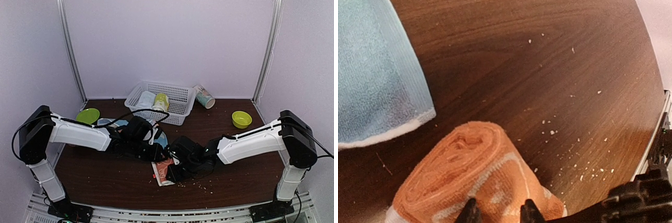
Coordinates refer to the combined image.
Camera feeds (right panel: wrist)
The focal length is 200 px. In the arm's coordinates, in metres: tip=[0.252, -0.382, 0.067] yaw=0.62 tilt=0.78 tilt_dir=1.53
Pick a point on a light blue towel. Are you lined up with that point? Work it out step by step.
Light blue towel: pixel (354, 72)
Where the gripper would land if it went straight down: (500, 207)
Error right in the image ≈ -0.080 m
Error up in the image ≈ 0.073 m
Image right, in the arm's axes = (cos(yaw), sin(yaw)) = (cos(0.62), sin(0.62)) = (0.814, 0.581)
Image up, in the arm's axes = (-sin(yaw), cos(yaw)) = (-0.581, 0.814)
Move = error right × image right + error up × image up = -0.080 × (0.814, 0.581) + 0.073 × (-0.581, 0.814) = (-0.108, 0.013) m
Goal = tip + move = (0.252, -0.382) + (-0.108, 0.013) = (0.144, -0.369) m
Distance to move = √((-0.108)² + 0.013²) = 0.109 m
Lined up (within 0.02 m)? 0.109 ≥ 0.02, so no
